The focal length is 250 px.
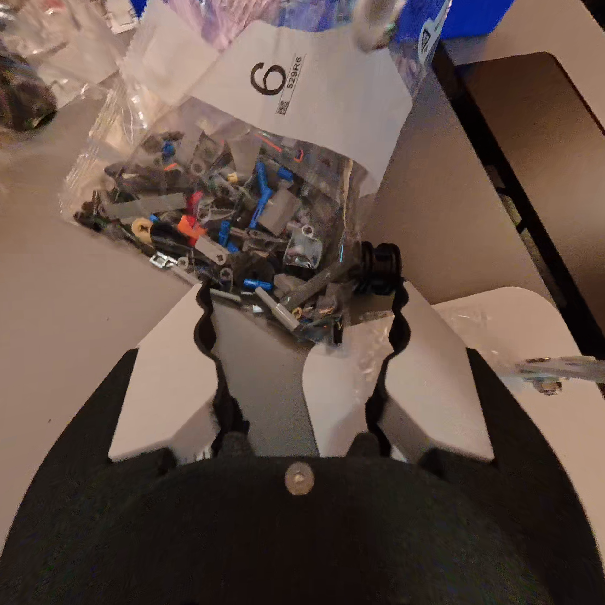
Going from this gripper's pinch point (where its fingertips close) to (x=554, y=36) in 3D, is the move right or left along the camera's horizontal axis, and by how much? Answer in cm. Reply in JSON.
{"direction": "right", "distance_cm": 22.7}

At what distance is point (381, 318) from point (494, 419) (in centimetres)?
9.4

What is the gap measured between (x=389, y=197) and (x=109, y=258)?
18.9 centimetres

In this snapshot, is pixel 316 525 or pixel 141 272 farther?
pixel 141 272

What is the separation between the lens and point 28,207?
0.162 metres

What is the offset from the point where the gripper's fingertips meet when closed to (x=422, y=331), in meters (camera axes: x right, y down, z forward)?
(0.043, 0.026, -0.060)

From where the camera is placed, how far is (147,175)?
148 millimetres

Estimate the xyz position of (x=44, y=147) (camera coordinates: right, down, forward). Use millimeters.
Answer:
(-176, -105, 173)

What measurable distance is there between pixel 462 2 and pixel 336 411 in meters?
0.310

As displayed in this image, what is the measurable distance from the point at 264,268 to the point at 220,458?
100 millimetres

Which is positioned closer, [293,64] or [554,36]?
[293,64]

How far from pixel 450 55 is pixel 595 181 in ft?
0.508

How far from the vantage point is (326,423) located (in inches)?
5.44

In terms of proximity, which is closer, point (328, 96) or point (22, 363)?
point (328, 96)

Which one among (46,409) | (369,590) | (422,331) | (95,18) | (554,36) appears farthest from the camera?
(554,36)

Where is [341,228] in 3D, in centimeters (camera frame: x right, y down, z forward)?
(2.0, -3.7, 12.7)

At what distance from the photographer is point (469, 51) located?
0.720 ft

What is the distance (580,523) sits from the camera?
47mm

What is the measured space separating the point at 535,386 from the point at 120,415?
0.595 ft

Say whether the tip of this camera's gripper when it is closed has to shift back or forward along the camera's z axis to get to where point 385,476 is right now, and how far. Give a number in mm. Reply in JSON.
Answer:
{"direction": "back", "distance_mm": 103}

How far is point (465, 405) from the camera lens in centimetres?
6.8

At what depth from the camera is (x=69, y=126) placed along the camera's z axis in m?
0.178

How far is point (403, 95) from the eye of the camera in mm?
106

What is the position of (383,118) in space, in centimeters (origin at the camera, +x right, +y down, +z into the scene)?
(3.5, -7.8, 10.8)

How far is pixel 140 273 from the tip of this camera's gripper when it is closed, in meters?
0.100

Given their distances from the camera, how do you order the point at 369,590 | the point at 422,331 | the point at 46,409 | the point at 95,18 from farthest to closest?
1. the point at 95,18
2. the point at 46,409
3. the point at 422,331
4. the point at 369,590

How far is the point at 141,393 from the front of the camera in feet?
0.228
